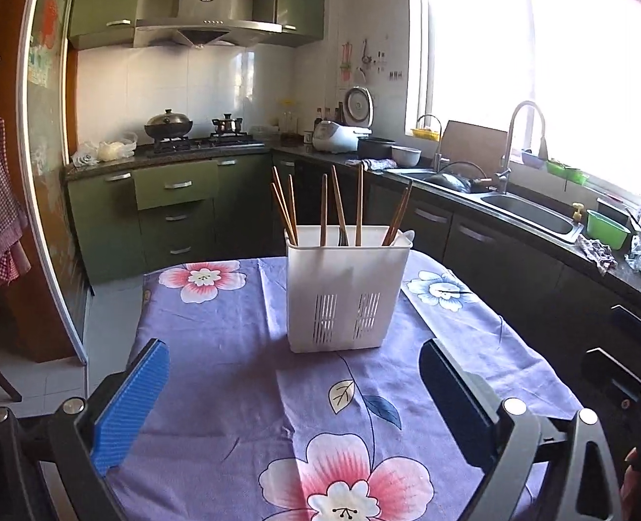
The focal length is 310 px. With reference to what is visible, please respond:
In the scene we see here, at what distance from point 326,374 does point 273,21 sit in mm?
2189

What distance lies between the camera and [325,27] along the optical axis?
5.893 feet

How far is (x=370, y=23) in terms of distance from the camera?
155.5 cm

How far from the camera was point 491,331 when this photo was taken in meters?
0.454

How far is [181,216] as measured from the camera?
5.510ft

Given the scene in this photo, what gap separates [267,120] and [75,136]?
1.520 meters

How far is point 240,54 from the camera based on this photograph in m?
1.928

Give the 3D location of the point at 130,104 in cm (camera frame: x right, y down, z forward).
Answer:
(-130.6, -110.5, 162.5)

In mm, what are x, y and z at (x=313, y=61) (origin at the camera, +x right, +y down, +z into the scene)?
(-23, -1562, 2035)

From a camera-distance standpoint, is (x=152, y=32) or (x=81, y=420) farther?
(x=152, y=32)

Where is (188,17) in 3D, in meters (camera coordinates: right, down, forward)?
(-0.740, -1.440, 1.241)

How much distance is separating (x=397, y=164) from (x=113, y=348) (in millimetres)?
1666

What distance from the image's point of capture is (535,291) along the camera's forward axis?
28.15 inches

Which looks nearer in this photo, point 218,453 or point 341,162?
point 218,453

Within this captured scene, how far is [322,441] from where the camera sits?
0.276 metres

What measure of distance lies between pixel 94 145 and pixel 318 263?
1.870m

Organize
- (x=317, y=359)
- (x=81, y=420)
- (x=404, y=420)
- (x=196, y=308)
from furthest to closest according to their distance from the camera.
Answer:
(x=196, y=308) > (x=317, y=359) > (x=404, y=420) > (x=81, y=420)

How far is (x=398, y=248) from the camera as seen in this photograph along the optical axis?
337mm

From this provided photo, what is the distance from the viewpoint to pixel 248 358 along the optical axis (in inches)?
14.82

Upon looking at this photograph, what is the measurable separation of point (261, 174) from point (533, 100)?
5.429 feet

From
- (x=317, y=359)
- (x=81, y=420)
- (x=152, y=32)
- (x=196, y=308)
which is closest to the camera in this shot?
(x=81, y=420)

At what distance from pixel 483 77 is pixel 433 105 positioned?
1.293 ft

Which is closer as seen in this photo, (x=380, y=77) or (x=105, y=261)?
(x=105, y=261)
